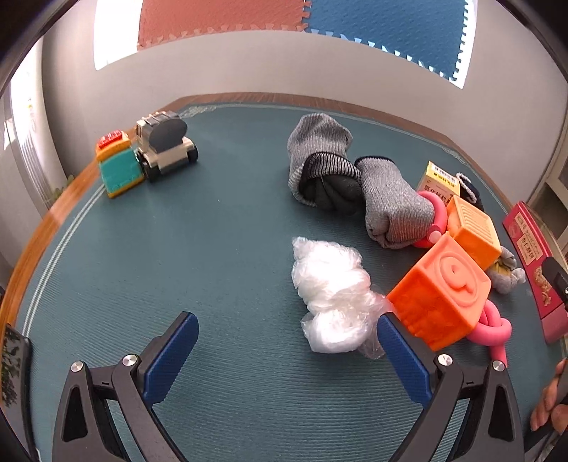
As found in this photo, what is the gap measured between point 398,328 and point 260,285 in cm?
9.2

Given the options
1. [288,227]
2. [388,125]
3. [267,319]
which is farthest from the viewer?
[388,125]

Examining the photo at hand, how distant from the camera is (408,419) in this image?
0.299 ft

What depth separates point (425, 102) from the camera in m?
0.522

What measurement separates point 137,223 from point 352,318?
0.198 meters

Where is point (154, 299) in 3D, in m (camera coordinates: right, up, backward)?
(-0.092, -0.035, -0.130)

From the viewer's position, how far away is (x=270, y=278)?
0.151 m

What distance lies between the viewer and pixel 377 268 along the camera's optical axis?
164 millimetres

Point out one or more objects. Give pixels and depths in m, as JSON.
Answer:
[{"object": "darker orange block", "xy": [442, 297], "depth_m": 0.095}]

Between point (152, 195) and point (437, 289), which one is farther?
point (152, 195)

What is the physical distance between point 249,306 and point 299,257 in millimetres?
45

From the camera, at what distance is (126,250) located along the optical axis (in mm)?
152

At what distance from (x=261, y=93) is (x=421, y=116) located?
56.4cm

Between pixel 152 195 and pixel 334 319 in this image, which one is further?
pixel 152 195

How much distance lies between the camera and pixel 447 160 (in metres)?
0.380

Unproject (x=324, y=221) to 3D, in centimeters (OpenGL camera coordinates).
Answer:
(3.3, 2.5, -19.1)

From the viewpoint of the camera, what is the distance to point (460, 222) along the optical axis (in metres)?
0.137

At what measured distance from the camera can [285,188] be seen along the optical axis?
8.54 inches
